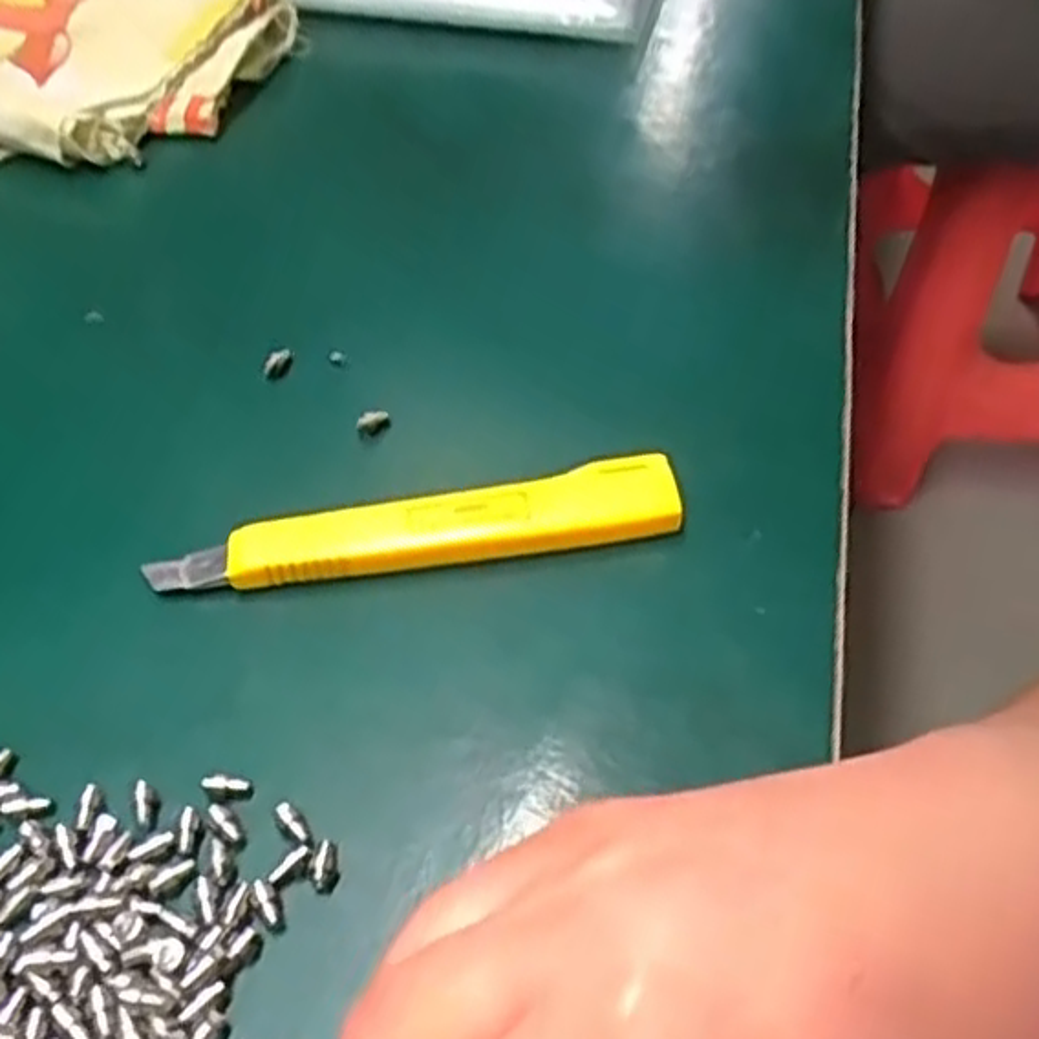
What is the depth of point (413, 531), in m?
0.275
